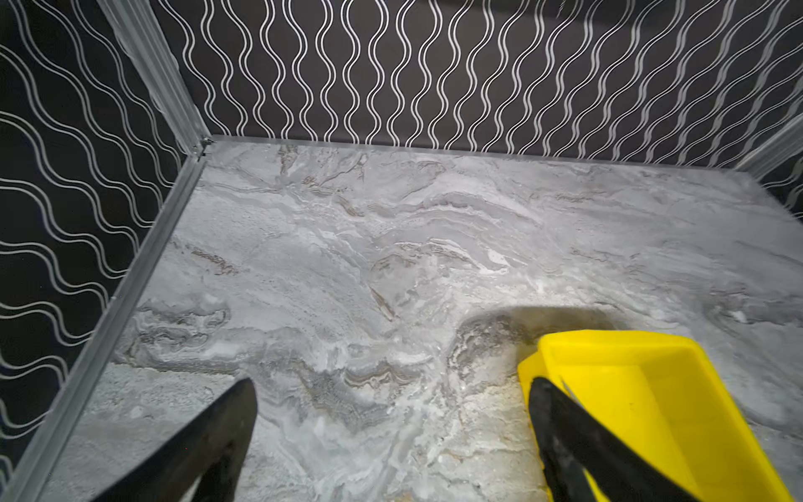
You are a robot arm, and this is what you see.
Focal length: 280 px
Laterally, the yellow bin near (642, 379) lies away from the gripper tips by 302mm to the right.
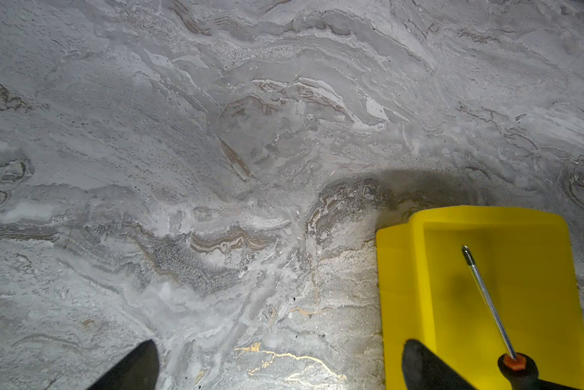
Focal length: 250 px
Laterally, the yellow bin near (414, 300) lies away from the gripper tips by 116mm to the right.
